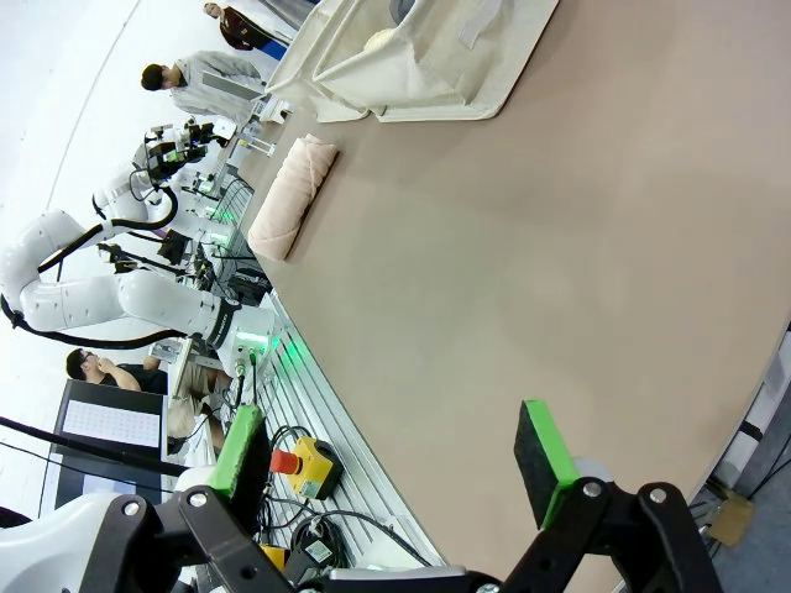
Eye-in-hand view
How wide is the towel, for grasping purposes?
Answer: About 0.069 metres
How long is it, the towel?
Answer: About 0.213 metres
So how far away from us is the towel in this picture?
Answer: About 0.710 metres
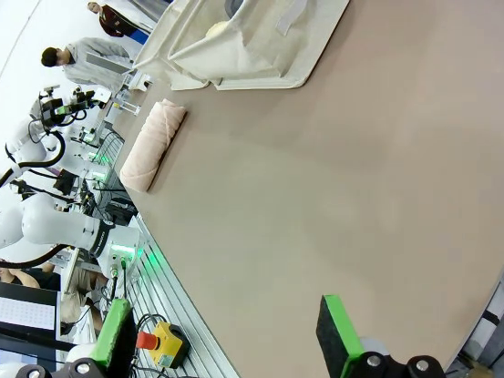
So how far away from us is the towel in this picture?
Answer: About 0.710 metres
